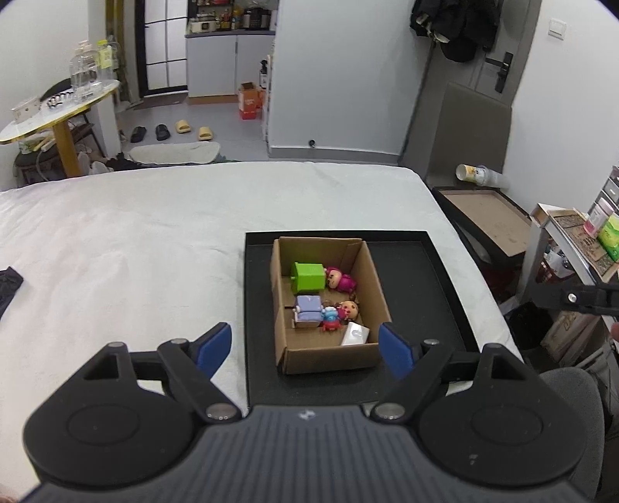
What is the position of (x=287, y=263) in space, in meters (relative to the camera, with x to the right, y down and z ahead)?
(-0.035, 0.006, 0.517)

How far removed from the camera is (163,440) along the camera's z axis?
0.150 ft

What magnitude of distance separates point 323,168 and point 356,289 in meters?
0.48

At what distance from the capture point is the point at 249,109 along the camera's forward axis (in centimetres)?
217.4

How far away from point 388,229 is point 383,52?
139.1 centimetres

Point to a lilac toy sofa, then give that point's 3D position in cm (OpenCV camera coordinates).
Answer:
(308, 308), at (0.2, 7.5, 45.4)

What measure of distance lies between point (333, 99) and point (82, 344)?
1.79 metres

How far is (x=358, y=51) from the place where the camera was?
1.38m

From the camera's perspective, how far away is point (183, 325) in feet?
1.50

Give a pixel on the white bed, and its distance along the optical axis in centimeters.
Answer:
(135, 240), 58.5 centimeters

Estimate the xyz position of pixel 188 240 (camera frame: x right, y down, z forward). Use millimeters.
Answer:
(-261, -44, 602)

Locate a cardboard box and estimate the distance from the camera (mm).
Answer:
(325,350), 369 mm

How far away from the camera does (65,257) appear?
52.2 centimetres

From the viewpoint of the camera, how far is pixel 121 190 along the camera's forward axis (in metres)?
0.70

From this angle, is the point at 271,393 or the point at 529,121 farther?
the point at 529,121

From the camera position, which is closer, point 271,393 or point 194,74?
point 271,393

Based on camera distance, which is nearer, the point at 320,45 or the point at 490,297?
the point at 490,297

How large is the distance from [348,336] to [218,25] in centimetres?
305.0

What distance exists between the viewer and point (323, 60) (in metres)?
1.42

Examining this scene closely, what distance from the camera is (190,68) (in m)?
2.18

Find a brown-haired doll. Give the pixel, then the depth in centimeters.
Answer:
(349,308), 48.1 centimeters

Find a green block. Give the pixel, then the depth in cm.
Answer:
(308, 277), 48.9 cm

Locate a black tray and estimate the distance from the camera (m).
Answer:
[418, 294], 0.565 m
